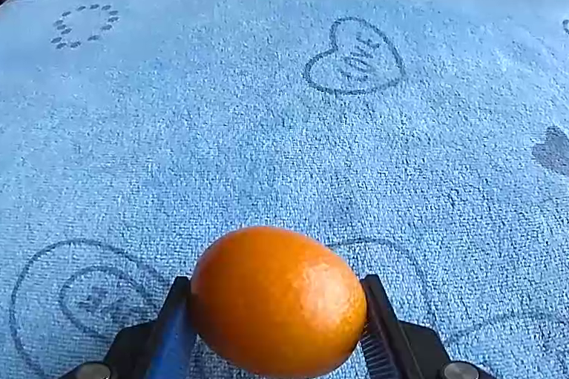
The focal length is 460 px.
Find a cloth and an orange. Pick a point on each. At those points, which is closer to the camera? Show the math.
Cloth: pixel (547, 174), depth ≈ 18.8 cm
Orange: pixel (279, 305), depth ≈ 9.4 cm
Comparison: 9.4 < 18.8
Closer: orange
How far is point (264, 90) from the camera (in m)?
0.23
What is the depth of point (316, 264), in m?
0.10
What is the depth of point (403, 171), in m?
0.19
